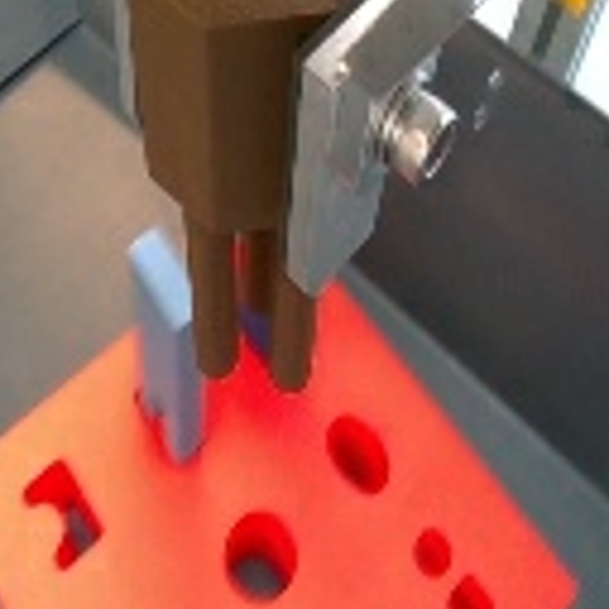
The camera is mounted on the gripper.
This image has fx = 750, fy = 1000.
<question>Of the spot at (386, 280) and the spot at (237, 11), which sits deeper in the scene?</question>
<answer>spot at (386, 280)</answer>
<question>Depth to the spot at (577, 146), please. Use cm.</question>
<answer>38.4</answer>
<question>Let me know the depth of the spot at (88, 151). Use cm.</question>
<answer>53.6</answer>
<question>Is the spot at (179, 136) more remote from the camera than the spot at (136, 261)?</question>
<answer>no</answer>
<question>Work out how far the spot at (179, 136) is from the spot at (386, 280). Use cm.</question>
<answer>38.3</answer>
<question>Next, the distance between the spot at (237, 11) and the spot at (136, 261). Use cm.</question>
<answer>21.8</answer>
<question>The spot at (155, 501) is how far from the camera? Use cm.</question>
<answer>38.1</answer>
